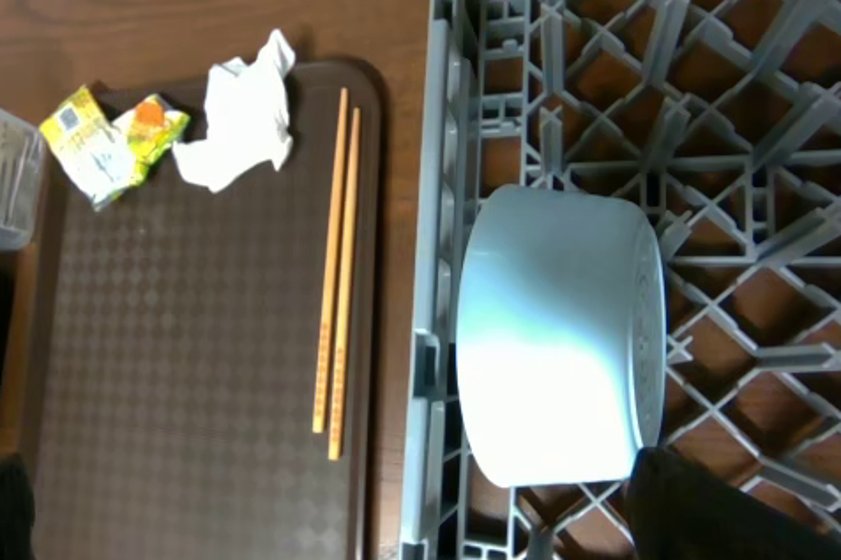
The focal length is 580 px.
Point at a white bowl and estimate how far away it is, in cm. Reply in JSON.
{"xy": [562, 313], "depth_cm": 17.2}
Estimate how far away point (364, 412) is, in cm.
36.5
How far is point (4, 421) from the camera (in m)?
0.490
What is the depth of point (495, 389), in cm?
17.9
